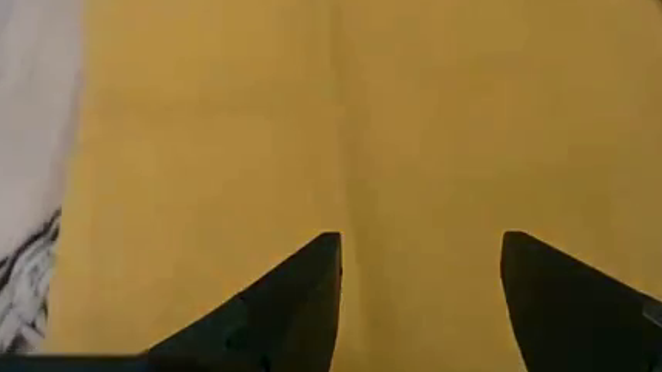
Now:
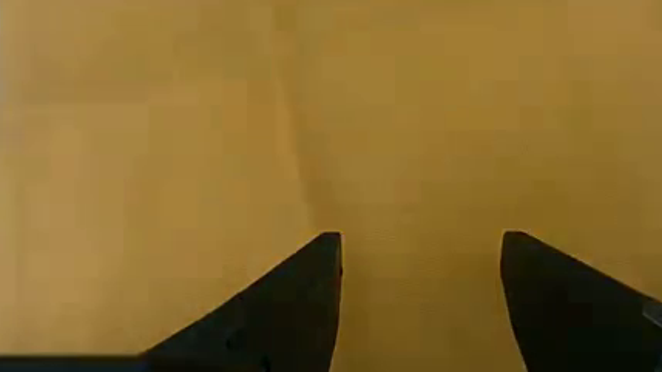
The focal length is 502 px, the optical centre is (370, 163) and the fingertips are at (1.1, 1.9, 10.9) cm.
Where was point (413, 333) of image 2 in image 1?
[435, 334]
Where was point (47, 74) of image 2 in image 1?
[129, 97]
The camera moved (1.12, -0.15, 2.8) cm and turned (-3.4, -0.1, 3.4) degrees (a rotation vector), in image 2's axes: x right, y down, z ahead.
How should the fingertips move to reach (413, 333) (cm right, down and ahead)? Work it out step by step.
In image 1: (435, 334)
Lens distortion: small
With the camera's turn undone = (435, 334) rotated by (3.4, 0.1, -3.4) degrees = (444, 297)
Disparity in y = 297 - 333 = -36 px
Pixels from centre = 297 - 163 = 134 px
Depth = (focal length × move down - pixels from centre × move ahead) / disparity = (502 × (-0.15) - 134 × 2.8) / (-36) = (-75.3 - 375.2) / (-36) = -450.5 / (-36) = 12.5 cm
Right of the camera = (x - centre x) × depth / focal length = (413 - 370) × 12.5 / 502 = 1.1 cm
Down from the camera = (y - centre y) × depth / focal length = (333 - 163) × 12.5 / 502 = 4.2 cm
From the fingertips = (right, down, depth) - fingertips = (1.1, 4.2, 12.5) - (1.1, 1.9, 10.9) = (0.0, 2.3, 1.6) cm
Between the fingers? no
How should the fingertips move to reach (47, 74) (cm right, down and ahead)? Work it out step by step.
In image 1: (129, 97)
Lens distortion: small
With the camera's turn undone = (129, 97) rotated by (3.4, 0.1, -3.4) degrees = (124, 81)
Disparity in x = 124 - 47 = 77 px
Pixels from centre = 124 - 370 = -246 px
Depth = (focal length × move right - pixels from centre × move ahead) / disparity = (502 × 1.12 - (-246) × 2.8) / 77 = (562.24 - (-688.8)) / 77 = 1251.04 / 77 = 16.2 cm
Right of the camera ≈ -10.6 cm
Down from the camera ≈ -2.9 cm
From the fingertips = (right, down, depth) - fingertips = (-10.6, -2.9, 16.2) - (1.1, 1.9, 10.9) = (-11.7, -4.8, 5.3) cm
Between the fingers? no
